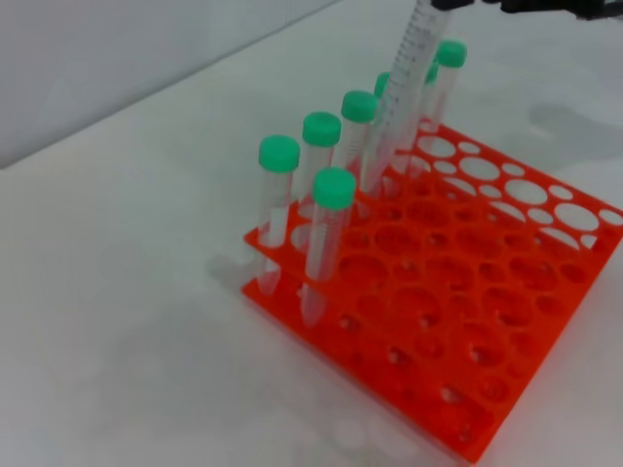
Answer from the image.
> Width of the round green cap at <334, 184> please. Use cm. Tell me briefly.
The width across the round green cap at <334, 184> works out to 2.0 centimeters.
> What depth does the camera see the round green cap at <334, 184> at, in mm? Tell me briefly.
The depth of the round green cap at <334, 184> is 277 millimeters.
